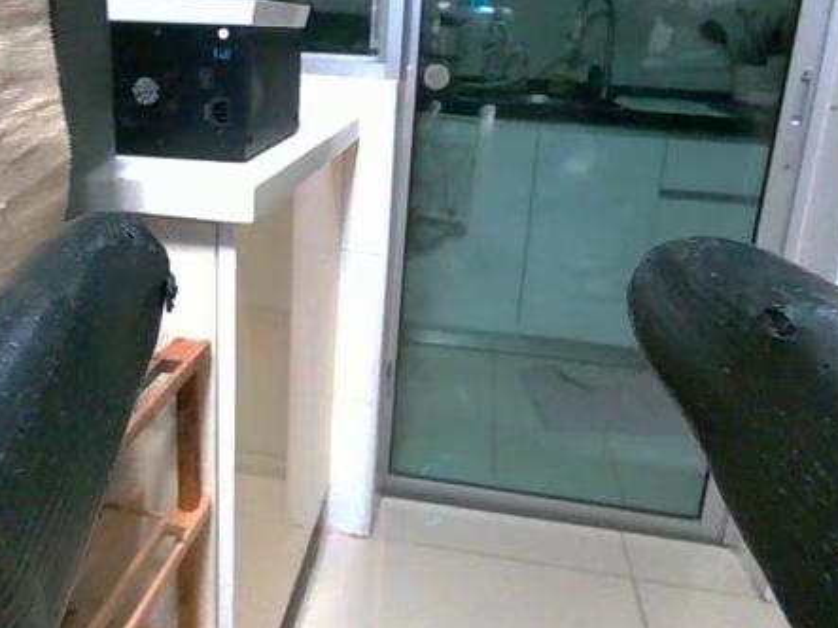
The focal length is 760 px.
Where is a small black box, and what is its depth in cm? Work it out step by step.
Position in the image: (207, 93)
Edge pixels: (200, 157), (206, 25)
Size in the image = sqrt((206 - 200)**2 + (157 - 25)**2) = 132 px
True size ~ 13.0 cm
Distance = focal length * true size / size in the image = 760 * 13.0 / 132 = 74.8 cm
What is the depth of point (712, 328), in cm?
8.1
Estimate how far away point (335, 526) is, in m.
1.262
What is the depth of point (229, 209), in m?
0.683
